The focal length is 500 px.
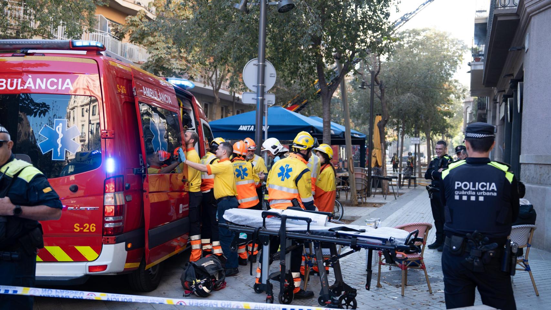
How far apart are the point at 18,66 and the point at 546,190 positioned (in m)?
8.15

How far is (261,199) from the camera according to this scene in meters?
9.55

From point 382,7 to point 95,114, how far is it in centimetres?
892

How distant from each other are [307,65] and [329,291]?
10.5 meters

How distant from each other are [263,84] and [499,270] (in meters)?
5.97

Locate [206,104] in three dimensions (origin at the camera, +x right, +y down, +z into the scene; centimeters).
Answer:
(-447, -326, 3231)

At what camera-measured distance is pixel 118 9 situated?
2508 cm

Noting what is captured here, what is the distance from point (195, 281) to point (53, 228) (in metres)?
1.72

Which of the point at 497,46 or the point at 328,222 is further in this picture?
the point at 497,46

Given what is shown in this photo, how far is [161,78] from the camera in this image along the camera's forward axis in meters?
6.56

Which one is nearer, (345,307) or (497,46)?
(345,307)

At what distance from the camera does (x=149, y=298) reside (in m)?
3.51

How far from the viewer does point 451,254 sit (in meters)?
3.67

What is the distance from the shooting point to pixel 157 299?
3514mm

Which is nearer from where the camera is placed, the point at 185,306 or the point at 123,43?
the point at 185,306

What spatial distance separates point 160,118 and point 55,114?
137 cm

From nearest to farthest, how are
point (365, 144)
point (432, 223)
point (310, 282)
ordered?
point (310, 282), point (432, 223), point (365, 144)

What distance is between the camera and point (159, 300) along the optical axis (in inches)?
137

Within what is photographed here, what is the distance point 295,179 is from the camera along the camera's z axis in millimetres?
5812

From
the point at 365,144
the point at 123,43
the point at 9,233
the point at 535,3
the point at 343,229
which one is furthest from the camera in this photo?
the point at 123,43

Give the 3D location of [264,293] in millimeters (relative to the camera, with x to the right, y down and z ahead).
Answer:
(-131, 1674, 6055)

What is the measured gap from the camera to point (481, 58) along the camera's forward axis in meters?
20.2

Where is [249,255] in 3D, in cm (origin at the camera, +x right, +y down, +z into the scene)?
(-41, 158, 788)
